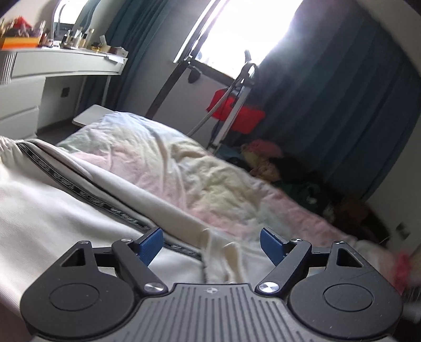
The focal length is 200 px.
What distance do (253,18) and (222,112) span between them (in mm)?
1060

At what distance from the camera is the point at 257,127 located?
1.540 metres

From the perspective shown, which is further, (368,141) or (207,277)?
(368,141)

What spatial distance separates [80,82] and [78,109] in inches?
10.77

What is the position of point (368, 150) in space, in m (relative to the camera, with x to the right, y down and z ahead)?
(1.484, -0.283, 1.386)

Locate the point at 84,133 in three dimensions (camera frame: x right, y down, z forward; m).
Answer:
(-0.320, -0.116, 0.406)

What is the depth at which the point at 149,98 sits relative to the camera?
1637 millimetres

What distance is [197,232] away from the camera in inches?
12.97

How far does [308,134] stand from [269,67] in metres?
0.656

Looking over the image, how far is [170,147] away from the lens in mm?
514

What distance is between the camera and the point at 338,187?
157.2 cm

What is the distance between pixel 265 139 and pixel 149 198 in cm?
142.4

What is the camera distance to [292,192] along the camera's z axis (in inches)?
47.92

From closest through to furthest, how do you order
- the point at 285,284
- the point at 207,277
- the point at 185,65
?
1. the point at 285,284
2. the point at 207,277
3. the point at 185,65

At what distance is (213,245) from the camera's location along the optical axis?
31.5 centimetres

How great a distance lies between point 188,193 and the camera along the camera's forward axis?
0.443 metres

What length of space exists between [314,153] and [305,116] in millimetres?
337

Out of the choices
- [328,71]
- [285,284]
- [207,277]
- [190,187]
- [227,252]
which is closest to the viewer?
[285,284]

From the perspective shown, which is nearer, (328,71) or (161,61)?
(328,71)

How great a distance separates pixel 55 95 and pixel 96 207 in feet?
5.471

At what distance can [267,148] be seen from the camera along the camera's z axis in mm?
1420

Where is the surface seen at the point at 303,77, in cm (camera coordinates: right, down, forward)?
(74.2, -83.3, 128.9)
